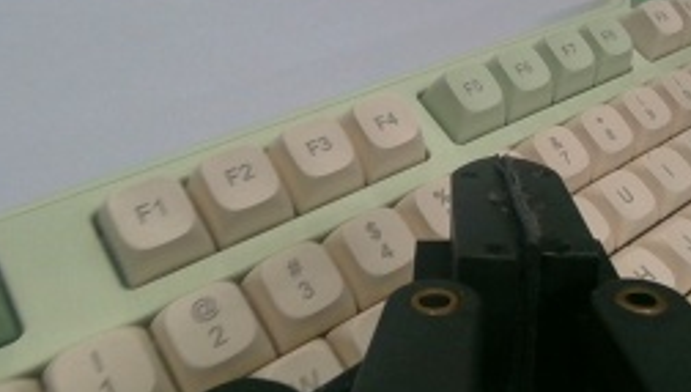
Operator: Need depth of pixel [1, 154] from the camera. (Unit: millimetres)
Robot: Estimated at 179 mm.
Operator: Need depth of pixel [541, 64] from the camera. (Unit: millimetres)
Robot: Estimated at 165 mm.
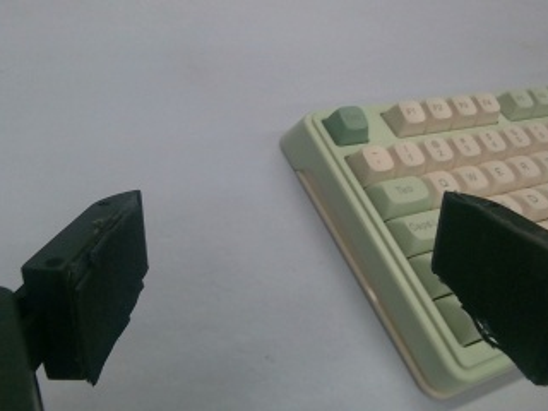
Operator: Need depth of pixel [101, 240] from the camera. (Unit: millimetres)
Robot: Estimated at 73 mm.
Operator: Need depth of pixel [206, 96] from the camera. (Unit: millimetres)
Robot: Estimated at 242 mm.
